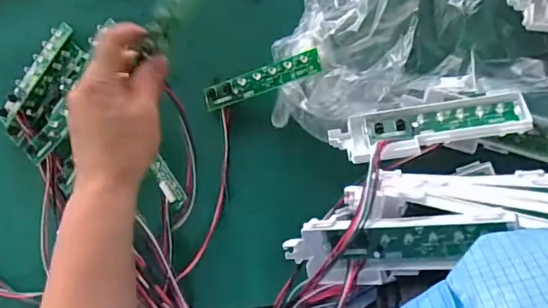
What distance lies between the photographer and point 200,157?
47.7cm

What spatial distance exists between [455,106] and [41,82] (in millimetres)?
399

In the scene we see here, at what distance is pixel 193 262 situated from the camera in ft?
1.56

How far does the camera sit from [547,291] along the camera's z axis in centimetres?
23.7

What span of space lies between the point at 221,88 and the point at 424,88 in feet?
0.62

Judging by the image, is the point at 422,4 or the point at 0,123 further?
the point at 0,123

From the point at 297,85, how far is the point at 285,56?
0.099 feet

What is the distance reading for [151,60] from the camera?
38.9cm

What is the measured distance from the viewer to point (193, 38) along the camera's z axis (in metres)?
0.48

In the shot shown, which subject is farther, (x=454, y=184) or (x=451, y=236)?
(x=454, y=184)

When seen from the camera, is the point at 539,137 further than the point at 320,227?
Yes

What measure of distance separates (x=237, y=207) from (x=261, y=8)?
195 mm

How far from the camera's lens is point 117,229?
0.34 metres

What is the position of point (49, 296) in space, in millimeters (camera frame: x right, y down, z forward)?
(-140, 89, 317)

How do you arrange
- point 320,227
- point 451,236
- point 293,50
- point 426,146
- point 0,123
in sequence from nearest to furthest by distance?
point 451,236
point 320,227
point 426,146
point 293,50
point 0,123

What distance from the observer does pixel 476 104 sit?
0.41 meters

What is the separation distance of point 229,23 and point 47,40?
18.5cm

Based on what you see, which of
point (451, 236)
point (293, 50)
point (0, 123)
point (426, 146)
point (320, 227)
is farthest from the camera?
point (0, 123)

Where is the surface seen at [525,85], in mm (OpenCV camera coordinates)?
(209, -57, 406)

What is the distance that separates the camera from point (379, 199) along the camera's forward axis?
0.34m

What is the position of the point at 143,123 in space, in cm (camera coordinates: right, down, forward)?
(-9.4, -2.2, 36.3)

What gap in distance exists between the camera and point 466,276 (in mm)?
267

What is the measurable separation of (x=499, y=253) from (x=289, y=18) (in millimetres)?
298
